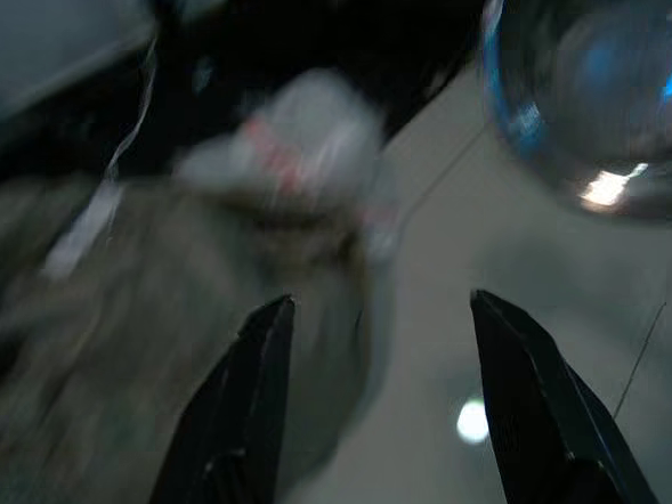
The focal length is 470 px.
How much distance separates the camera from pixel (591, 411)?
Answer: It's 7.4 cm away.
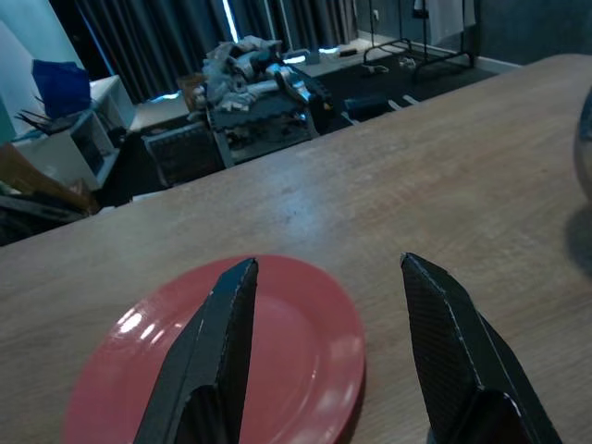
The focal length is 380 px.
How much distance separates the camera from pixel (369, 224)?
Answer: It's 37.9 cm away.
